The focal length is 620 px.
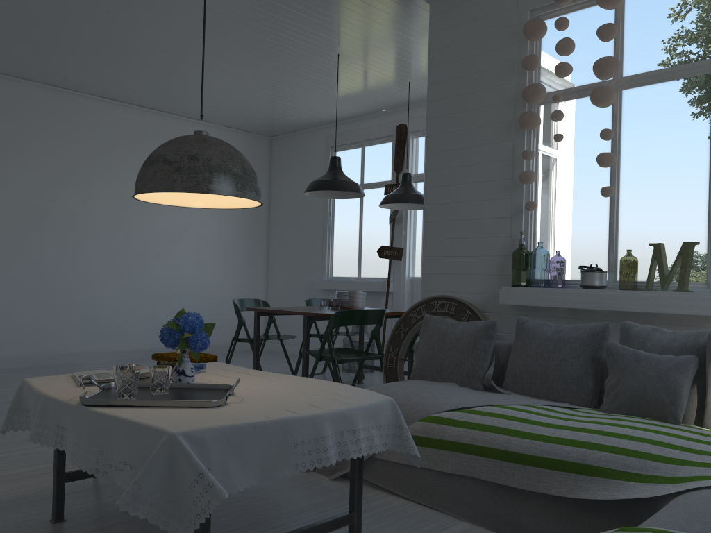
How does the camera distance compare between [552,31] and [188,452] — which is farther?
[552,31]

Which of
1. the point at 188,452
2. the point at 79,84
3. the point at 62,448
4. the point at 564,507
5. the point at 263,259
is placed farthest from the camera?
the point at 263,259

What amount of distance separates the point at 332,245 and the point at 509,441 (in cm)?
672

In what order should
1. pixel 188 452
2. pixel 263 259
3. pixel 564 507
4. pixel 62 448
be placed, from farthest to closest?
pixel 263 259, pixel 564 507, pixel 62 448, pixel 188 452

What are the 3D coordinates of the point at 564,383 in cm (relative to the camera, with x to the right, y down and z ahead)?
(127, 64, 374)

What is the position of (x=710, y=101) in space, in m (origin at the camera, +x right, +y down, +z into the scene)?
(2.21, -1.09, 3.83)

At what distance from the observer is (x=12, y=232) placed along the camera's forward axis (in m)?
7.77

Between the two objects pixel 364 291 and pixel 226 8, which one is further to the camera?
pixel 364 291

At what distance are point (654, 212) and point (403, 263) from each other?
15.3 ft

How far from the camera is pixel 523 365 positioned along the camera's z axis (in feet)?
13.0

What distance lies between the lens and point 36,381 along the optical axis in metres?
2.90

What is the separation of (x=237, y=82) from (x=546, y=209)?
185 inches

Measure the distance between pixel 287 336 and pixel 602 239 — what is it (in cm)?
378

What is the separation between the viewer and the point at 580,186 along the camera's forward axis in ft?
14.4

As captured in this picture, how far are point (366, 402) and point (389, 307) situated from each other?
5995 millimetres

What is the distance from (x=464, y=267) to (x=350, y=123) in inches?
195

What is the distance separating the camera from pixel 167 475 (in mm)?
2068

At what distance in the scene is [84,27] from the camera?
612 centimetres

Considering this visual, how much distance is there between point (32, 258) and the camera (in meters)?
7.95

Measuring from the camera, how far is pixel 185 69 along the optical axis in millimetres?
7259

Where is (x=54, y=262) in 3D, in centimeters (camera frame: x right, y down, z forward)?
(-398, -20, 814)

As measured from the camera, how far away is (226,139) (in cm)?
1000

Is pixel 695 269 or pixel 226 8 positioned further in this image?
pixel 226 8
